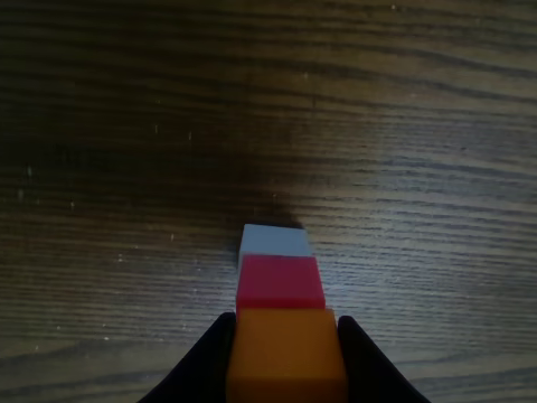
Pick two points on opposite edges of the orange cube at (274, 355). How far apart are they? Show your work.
Real span ≈ 2.5 cm
Edge pixels: (231, 355), (341, 355)
Apparent span = 341 - 231 = 110 px
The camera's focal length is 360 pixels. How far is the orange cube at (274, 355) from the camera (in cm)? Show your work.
Depth = focal length × real span / apparent span = 360 × 2.5 / 110 = 8.2 cm
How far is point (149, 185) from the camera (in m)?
0.145
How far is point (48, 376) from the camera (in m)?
0.169
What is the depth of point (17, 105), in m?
0.135
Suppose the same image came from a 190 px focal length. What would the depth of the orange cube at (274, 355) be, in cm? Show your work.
Depth = focal length × real span / apparent span = 190 × 2.5 / 110 = 4.3 cm
